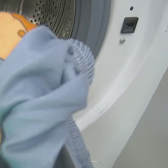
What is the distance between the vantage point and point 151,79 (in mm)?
314

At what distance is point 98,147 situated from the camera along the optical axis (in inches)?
15.46

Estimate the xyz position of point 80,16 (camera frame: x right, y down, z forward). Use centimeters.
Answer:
(-0.4, -9.2, 22.5)

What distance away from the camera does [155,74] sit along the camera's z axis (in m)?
0.311

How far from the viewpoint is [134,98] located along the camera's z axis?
327 millimetres

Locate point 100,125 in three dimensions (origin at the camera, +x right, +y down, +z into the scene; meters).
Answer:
(0.030, 0.081, 0.337)

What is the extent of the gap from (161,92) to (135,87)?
0.724m

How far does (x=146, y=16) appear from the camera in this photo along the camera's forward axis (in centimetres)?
24.5

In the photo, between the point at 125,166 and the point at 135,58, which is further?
the point at 125,166

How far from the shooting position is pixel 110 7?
8.50 inches

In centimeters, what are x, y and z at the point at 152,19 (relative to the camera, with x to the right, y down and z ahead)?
(9.0, -8.7, 24.6)

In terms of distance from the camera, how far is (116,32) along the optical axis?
0.242 m

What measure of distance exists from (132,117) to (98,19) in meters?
0.230

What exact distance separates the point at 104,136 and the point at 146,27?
0.230m

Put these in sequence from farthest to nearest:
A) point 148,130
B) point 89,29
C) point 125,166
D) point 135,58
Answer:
1. point 148,130
2. point 125,166
3. point 135,58
4. point 89,29

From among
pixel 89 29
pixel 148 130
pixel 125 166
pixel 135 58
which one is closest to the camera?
pixel 89 29

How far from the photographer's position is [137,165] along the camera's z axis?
0.578 meters

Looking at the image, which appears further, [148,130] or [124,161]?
[148,130]

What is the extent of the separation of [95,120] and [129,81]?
0.093 m

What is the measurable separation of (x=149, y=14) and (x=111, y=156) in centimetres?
35.7

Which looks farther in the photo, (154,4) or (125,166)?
(125,166)

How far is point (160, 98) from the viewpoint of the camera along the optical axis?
92.0cm

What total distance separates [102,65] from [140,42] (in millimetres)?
62
